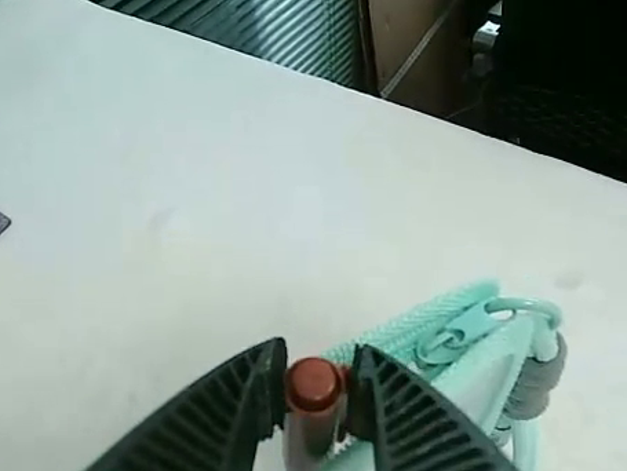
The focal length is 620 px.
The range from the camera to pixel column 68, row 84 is 59.8 centimeters.
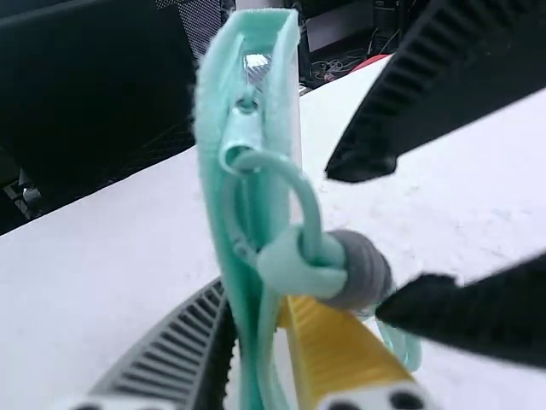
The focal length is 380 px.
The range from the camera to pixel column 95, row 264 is 40.2 centimeters.
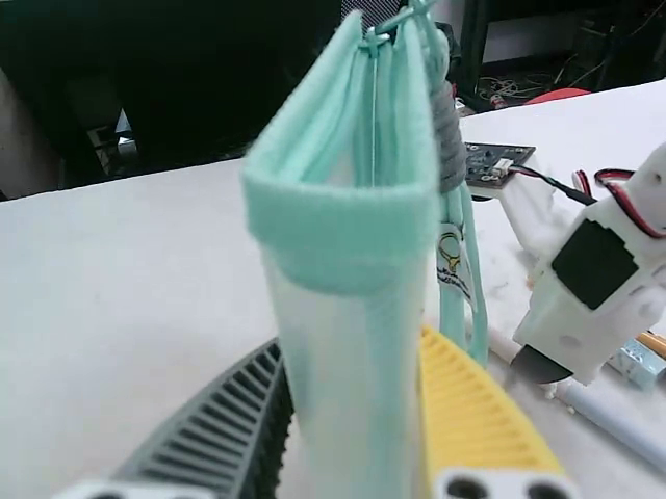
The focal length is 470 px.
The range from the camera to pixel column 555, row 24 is 234.6 centimeters.
